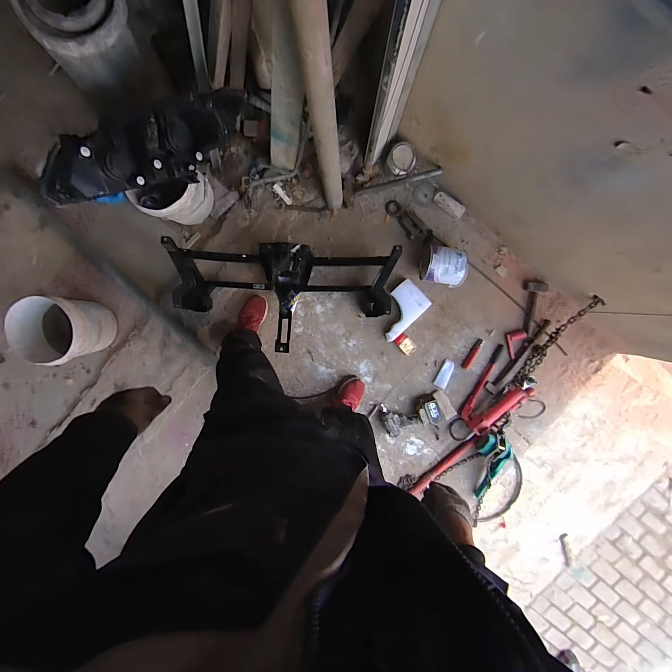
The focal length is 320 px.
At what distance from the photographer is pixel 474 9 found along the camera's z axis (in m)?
0.694

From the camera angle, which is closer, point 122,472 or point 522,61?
point 522,61

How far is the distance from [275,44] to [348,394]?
1.160 m

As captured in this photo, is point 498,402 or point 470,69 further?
point 498,402

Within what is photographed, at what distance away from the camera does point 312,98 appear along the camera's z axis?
81.1cm

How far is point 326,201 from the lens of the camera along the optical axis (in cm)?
136.5

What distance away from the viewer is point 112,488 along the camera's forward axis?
1.455 meters

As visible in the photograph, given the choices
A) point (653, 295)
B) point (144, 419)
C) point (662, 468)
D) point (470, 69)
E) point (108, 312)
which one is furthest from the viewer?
point (662, 468)

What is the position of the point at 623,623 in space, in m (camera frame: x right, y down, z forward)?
(1.672, 1.669, 1.839)

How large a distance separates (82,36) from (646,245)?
1.738m

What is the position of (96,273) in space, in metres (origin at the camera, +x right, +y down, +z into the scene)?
(-1.040, -0.271, 1.377)

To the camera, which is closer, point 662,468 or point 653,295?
point 653,295

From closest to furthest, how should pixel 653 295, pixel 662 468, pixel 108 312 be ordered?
1. pixel 653 295
2. pixel 108 312
3. pixel 662 468

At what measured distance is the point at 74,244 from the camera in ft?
4.525

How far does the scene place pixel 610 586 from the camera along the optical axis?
1.790 meters

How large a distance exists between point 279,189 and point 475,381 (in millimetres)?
1216

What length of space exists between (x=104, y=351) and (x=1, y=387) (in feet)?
1.692

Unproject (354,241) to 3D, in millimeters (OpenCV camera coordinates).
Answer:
(84, -420, 1403)

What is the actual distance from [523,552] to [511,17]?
7.261 ft

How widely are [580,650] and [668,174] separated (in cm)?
254.0

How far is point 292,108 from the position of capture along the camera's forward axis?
0.968 metres

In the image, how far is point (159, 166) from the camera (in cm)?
96.5

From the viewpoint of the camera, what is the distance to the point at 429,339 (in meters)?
1.432
